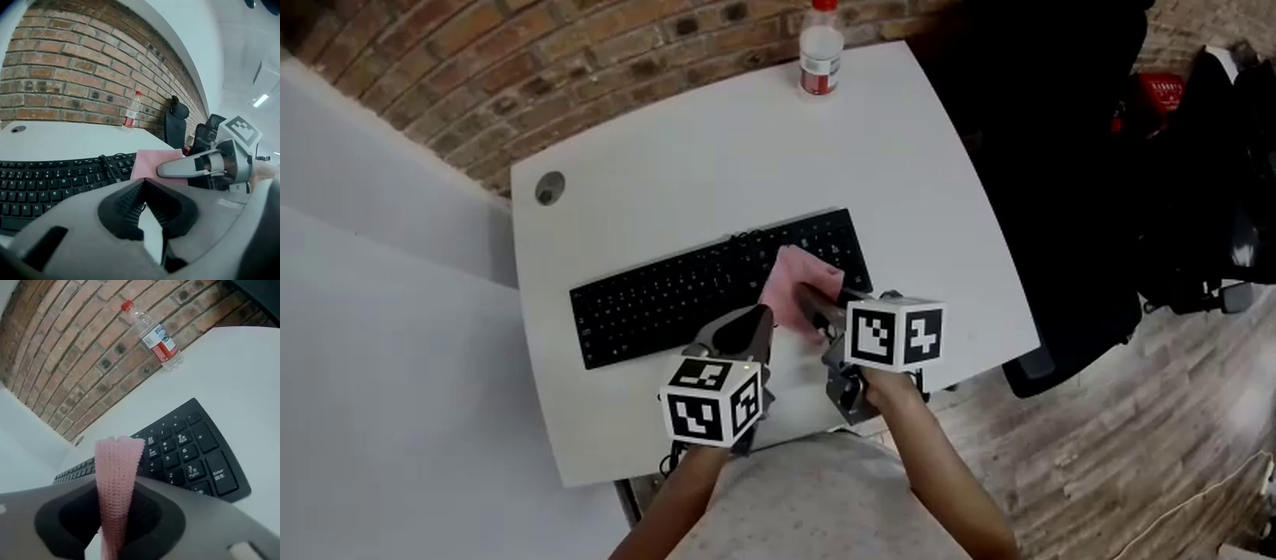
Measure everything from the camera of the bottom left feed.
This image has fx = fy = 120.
Prompt: Which is nearer to us in this shot, the cloth at [120, 463] or the number keys at [191, 448]?
(a) the cloth (b) the number keys
Response: (a)

Prompt: Which is nearer to us in this shot, pixel [19, 341] or pixel [214, 395]?
(a) pixel [19, 341] (b) pixel [214, 395]
Response: (b)

Prompt: Which is nearer to us in this shot, pixel [189, 337] or pixel [64, 487]?
(a) pixel [189, 337] (b) pixel [64, 487]
Response: (b)

Prompt: Which is nearer to us in this shot, pixel [53, 446] or pixel [97, 391]?
(a) pixel [53, 446] (b) pixel [97, 391]
Response: (b)

